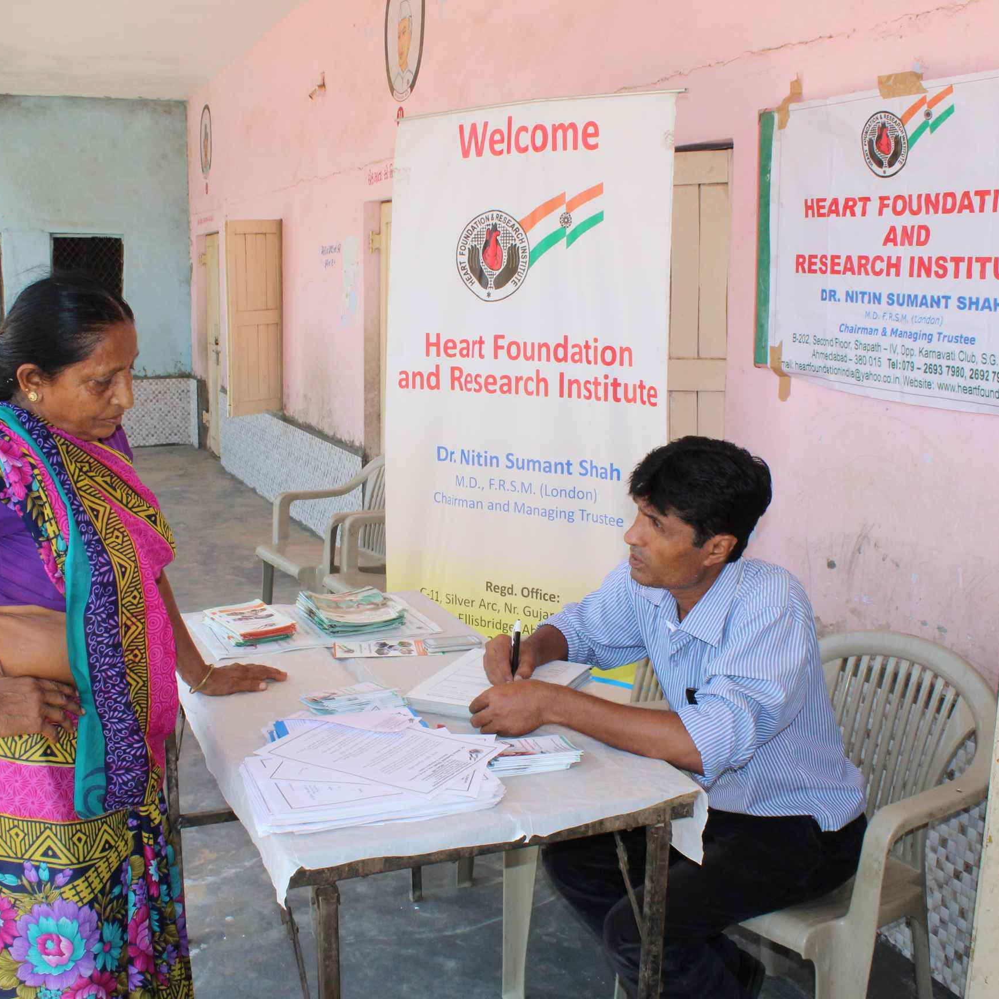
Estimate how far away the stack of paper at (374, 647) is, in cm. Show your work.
Edges: (332, 651), (425, 646)
True span ≈ 20.3 cm
Apparent span = √((425 − 332)² + (651 − 646)²) = 93 px
Focal length ≈ 1130 px
Depth = focal length × true span ÷ apparent span = 1130 × 20.3 ÷ 93 = 246.7 cm
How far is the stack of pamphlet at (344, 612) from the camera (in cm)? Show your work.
Edges: (303, 615), (404, 609)
True span ≈ 23.6 cm
Apparent span = √((404 − 303)² + (615 − 609)²) = 101 px
Depth = focal length × true span ÷ apparent span = 1130 × 23.6 ÷ 101 = 264.0 cm
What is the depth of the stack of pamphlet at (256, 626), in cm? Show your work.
Edges: (213, 630), (290, 617)
True span ≈ 17.5 cm
Apparent span = √((290 − 213)² + (630 − 617)²) = 78 px
Depth = focal length × true span ÷ apparent span = 1130 × 17.5 ÷ 78 = 253.5 cm
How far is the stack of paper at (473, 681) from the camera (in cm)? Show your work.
Edges: (417, 710), (588, 665)
True span ≈ 34.5 cm
Apparent span = √((588 − 417)² + (710 − 665)²) = 177 px
Depth = focal length × true span ÷ apparent span = 1130 × 34.5 ÷ 177 = 220.3 cm
